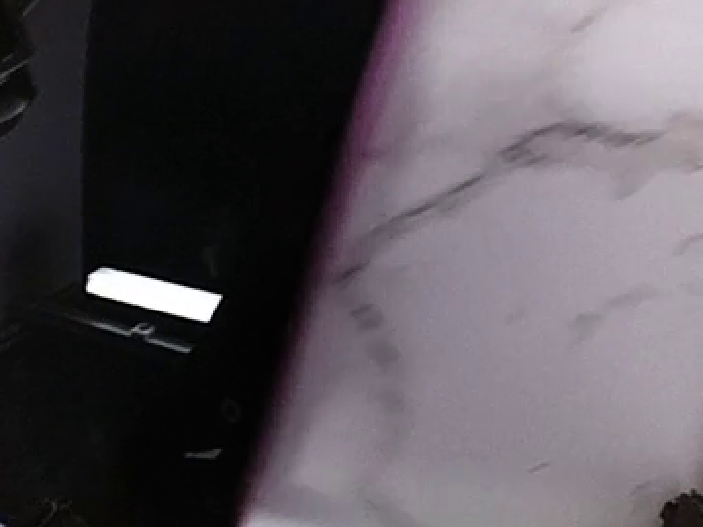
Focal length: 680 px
Input: Checking: how far is pixel x=12, y=122 from my camera right now?
Output: 3.8 in.
Input: I'd like the distance from the camera to pixel x=664, y=461.
Output: 3.7 in.
Input: How far into the scene is pixel x=515, y=185, counting from the camera?
Output: 3.4 in.
Input: Depth to pixel x=457, y=410, please.
Output: 3.8 in.
Input: Is pixel x=2, y=467 further away from the camera than pixel x=609, y=151?
Output: Yes.
Input: Quick one: depth of pixel x=467, y=426?
Output: 3.9 in.
